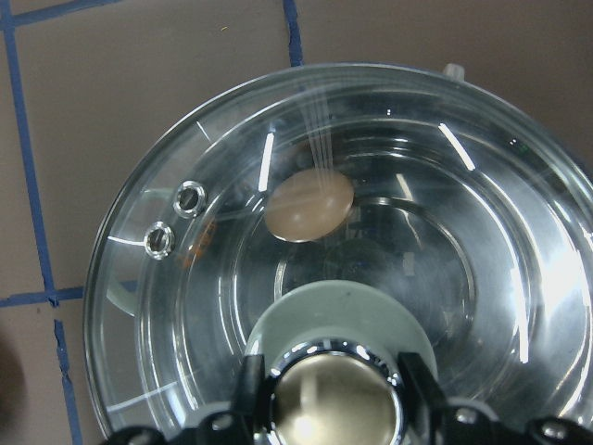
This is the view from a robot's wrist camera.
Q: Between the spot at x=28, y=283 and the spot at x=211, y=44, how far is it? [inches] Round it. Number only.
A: 10
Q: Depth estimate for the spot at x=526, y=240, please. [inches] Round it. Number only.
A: 9
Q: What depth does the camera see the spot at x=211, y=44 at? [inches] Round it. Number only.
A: 13
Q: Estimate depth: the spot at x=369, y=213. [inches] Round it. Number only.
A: 11
